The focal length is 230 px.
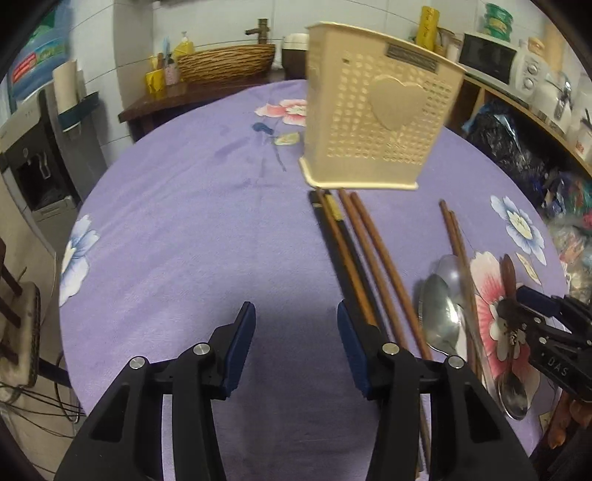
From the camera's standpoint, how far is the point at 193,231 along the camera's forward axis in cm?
16.8

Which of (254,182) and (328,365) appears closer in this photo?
(328,365)

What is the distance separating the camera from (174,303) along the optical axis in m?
0.13

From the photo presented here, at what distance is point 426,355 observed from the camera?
0.12 meters

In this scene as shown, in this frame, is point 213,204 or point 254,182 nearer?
point 213,204

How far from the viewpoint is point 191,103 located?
0.56 metres

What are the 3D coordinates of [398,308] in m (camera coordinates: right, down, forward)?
(0.069, 0.041, 0.140)

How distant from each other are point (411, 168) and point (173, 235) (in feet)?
0.77

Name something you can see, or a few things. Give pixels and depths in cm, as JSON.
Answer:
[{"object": "chopsticks", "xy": [367, 248], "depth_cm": 16.6}]

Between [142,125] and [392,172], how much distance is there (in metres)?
0.87

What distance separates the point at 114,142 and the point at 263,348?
96.8 centimetres

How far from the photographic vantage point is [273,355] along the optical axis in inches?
4.64

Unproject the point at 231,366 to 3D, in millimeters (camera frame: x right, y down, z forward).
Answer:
(-24, 43, 72)

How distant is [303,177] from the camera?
0.720 ft

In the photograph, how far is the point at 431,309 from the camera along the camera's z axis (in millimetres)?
125

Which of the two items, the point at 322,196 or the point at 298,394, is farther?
the point at 322,196

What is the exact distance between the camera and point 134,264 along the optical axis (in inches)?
5.67

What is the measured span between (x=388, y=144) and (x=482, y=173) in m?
0.28
